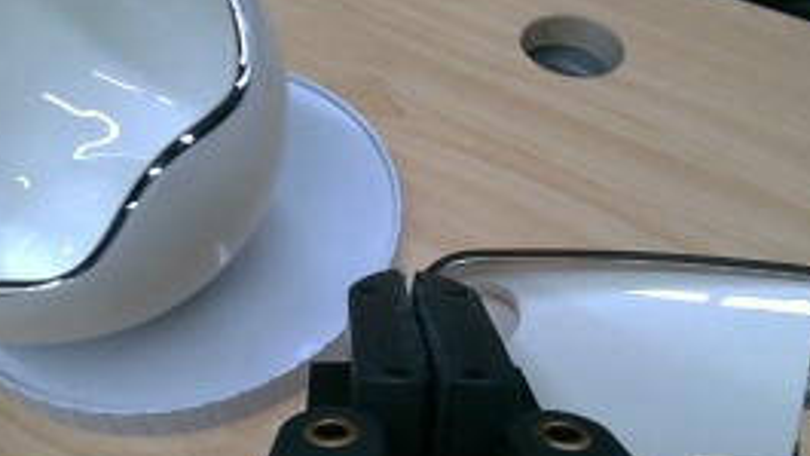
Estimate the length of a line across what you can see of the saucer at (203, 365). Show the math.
Real size ≈ 14.9 cm
Opposite edges: (56, 418), (390, 159)
Size in the image = √((390 - 56)² + (418 - 159)²) = 423 px
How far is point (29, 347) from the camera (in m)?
0.210
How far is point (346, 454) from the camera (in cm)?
7.0
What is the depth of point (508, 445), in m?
0.073
